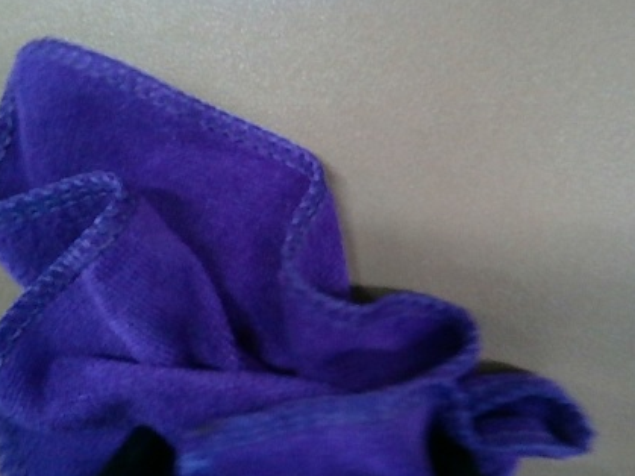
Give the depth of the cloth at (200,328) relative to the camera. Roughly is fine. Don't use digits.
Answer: fourteen centimetres
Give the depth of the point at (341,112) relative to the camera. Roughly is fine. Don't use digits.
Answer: fourteen centimetres
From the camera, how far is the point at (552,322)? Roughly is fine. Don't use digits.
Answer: fifteen centimetres
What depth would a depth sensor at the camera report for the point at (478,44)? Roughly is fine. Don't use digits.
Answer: fourteen centimetres
